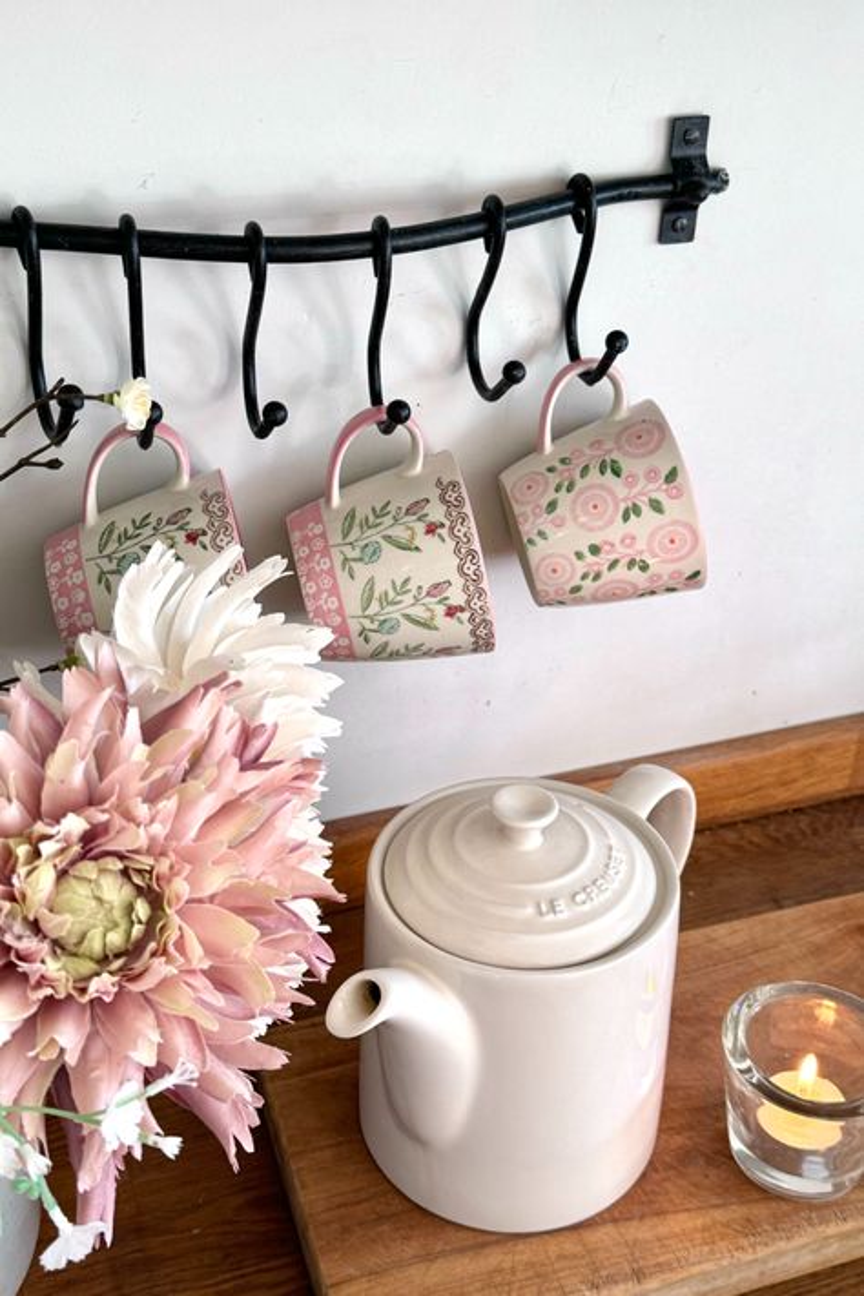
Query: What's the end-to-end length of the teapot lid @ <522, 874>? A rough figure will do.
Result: approximately 11 cm
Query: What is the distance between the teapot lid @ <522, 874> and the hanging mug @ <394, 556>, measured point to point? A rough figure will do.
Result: approximately 16 cm
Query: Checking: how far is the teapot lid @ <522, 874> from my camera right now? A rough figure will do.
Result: approximately 82 cm
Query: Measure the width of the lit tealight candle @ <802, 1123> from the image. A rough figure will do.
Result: approximately 4 cm
